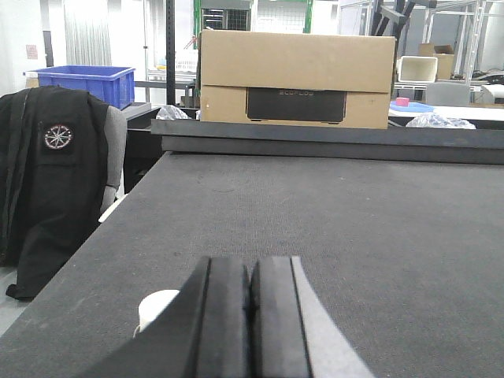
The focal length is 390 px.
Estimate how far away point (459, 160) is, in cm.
95.8
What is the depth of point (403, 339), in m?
0.338
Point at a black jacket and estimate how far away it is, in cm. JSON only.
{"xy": [53, 142], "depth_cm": 105.5}
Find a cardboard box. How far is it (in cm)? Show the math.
Position in the image: (261, 78)
Endpoints: (200, 75), (390, 83)
Size in pixels = √((390 - 200)² + (83 - 75)²) = 190 px
True size ≈ 46.2 cm
Distance = focal length · true size / size in pixels = 390 · 46.2 / 190 = 94.8 cm
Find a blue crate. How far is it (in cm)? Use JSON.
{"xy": [109, 83], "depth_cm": 150.5}
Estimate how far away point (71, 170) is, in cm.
105.6
